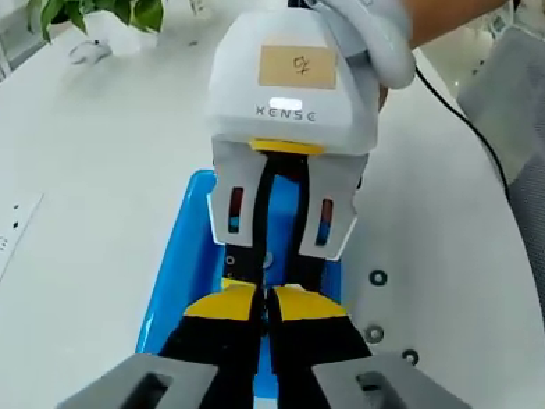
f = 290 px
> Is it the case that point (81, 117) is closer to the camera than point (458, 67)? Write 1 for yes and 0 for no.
1
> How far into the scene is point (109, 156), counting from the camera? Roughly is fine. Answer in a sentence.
The camera is separated from point (109, 156) by 335 millimetres.
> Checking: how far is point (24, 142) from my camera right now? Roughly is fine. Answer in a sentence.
The camera sees point (24, 142) at a depth of 367 millimetres.
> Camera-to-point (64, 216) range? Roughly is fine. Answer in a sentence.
Seen from the camera, point (64, 216) lies at a depth of 279 millimetres.
